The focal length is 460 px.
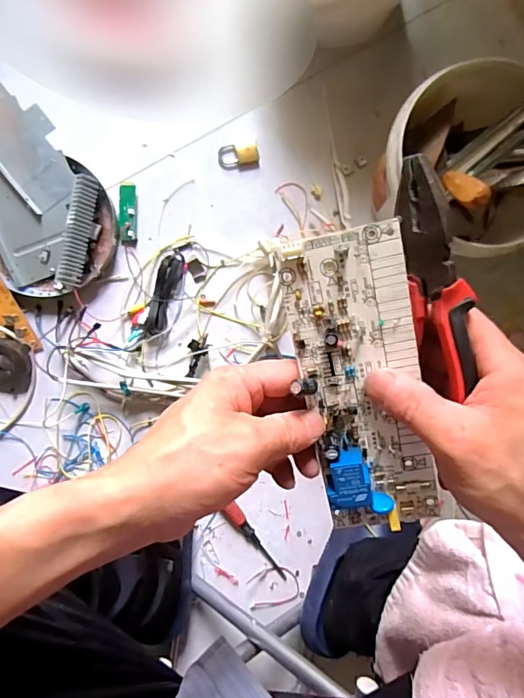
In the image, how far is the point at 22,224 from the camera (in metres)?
0.646

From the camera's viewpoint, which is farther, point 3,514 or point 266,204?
point 266,204

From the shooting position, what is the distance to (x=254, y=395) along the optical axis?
0.870ft

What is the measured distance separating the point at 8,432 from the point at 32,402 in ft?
0.188

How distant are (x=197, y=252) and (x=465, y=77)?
0.415m

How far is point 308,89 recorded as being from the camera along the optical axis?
0.683m

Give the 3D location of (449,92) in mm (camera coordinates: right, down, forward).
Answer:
(250, -343, 610)

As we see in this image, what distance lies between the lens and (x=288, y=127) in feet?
2.227

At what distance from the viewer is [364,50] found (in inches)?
27.44

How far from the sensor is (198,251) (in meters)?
0.680

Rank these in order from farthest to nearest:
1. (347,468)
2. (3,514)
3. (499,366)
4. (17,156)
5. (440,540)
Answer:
(17,156) > (440,540) > (347,468) > (499,366) > (3,514)

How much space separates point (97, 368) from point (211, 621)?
0.428 metres

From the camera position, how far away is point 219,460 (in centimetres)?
23.1

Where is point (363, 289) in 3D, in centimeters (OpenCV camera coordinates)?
(5.8, -3.4, 25.9)

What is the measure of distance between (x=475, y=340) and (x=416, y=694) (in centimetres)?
30.9

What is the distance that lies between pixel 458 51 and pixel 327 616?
869 mm

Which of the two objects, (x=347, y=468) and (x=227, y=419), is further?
(x=347, y=468)

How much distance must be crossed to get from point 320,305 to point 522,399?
0.116m

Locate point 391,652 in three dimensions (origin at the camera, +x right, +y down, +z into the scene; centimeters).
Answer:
(13.9, 32.7, 49.0)

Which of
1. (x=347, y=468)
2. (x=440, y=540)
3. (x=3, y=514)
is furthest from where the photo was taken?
(x=440, y=540)

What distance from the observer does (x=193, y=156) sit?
687 mm

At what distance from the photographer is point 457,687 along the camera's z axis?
1.142ft

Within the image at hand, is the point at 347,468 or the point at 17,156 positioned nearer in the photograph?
the point at 347,468
